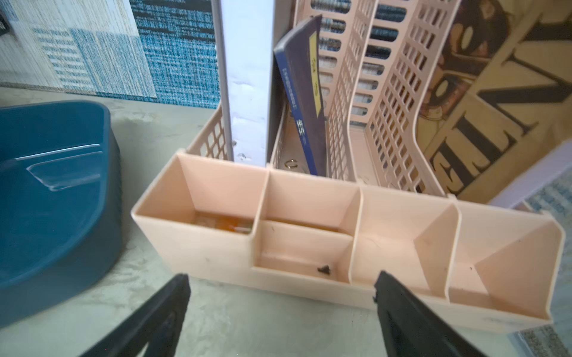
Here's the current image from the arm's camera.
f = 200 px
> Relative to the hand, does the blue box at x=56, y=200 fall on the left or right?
Left.
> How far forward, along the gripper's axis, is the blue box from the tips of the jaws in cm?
13.8 centimetres.
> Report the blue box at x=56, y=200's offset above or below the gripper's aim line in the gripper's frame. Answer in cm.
4.3 centimetres down.
